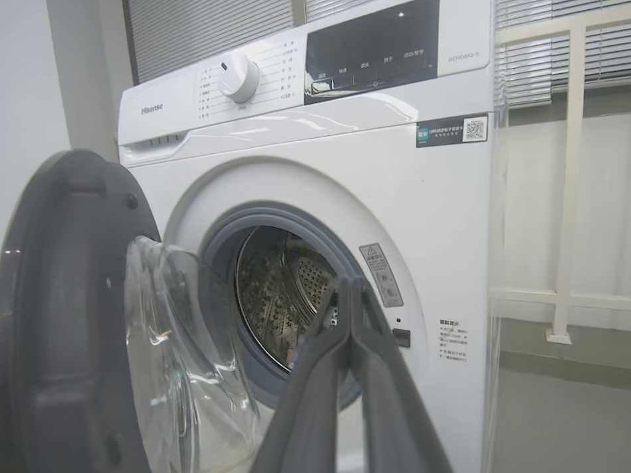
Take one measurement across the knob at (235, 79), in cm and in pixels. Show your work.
Real size ≈ 5.3 cm
Opposite edges: (225, 95), (249, 60)
Size in the image = √((249 - 225)² + (95 - 60)²) = 42 px
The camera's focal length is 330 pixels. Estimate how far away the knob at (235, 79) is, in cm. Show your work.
Depth = focal length × real size / size in the image = 330 × 5.3 / 42 = 41.6 cm
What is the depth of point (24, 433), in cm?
14.8
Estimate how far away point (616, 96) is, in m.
0.96
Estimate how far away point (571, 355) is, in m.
1.03
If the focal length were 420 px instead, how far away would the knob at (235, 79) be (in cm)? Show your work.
Depth = focal length × real size / size in the image = 420 × 5.3 / 42 = 53.0 cm
